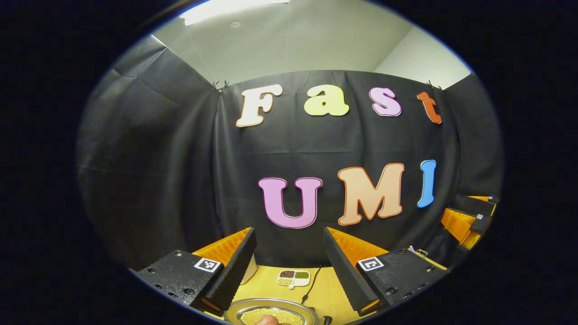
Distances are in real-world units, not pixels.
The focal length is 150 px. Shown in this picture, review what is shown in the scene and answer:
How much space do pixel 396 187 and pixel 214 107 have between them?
1.176 m

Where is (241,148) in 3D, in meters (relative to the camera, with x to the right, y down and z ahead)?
(-0.251, -0.093, 0.729)

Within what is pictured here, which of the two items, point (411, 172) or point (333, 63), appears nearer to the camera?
point (411, 172)

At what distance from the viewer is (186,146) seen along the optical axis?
0.554 meters

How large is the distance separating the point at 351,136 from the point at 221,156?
0.700 m

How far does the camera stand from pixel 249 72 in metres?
1.268

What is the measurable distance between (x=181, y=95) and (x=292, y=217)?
0.880 metres

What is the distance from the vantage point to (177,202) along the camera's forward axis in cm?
45.6

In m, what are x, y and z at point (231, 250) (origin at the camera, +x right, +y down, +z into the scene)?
(-0.047, 0.081, 0.093)

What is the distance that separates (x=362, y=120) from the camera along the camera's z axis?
629mm

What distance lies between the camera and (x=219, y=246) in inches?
3.61

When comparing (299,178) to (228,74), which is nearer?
(299,178)

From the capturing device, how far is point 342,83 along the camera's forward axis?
67.2 cm

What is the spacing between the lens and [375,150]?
598 mm

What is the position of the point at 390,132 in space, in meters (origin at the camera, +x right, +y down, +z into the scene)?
(0.525, -0.189, 0.593)

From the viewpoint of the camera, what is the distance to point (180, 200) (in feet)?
1.568

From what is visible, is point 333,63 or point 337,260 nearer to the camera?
point 337,260

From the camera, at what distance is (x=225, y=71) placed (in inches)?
46.94

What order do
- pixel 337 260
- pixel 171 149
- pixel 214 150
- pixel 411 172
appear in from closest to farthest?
pixel 337 260 < pixel 171 149 < pixel 411 172 < pixel 214 150

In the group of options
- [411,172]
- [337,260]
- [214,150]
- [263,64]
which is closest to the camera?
[337,260]

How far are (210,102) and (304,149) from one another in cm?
68.0

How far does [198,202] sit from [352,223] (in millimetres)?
748

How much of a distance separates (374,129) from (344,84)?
349 mm
